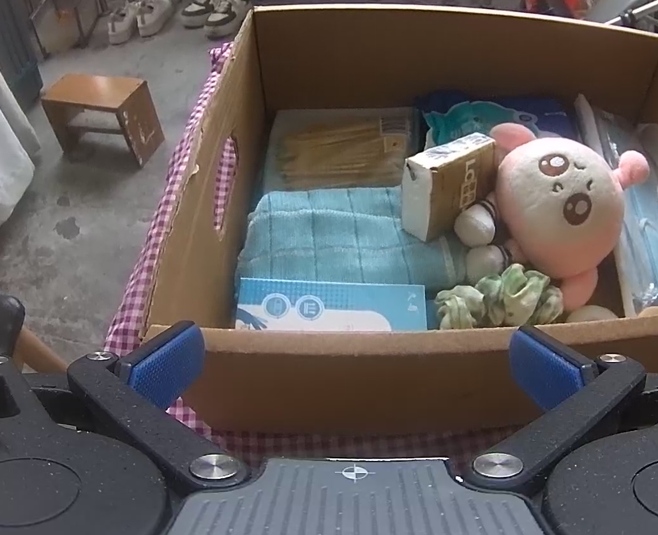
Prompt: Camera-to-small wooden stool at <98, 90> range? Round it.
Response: 97 cm

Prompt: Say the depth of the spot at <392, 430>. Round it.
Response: 24 cm

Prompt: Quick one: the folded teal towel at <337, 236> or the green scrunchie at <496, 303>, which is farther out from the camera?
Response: the folded teal towel

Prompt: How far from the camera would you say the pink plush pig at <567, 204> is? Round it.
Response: 26 cm

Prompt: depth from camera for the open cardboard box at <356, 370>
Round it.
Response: 18 cm

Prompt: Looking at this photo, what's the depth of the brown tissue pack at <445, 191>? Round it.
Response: 27 cm

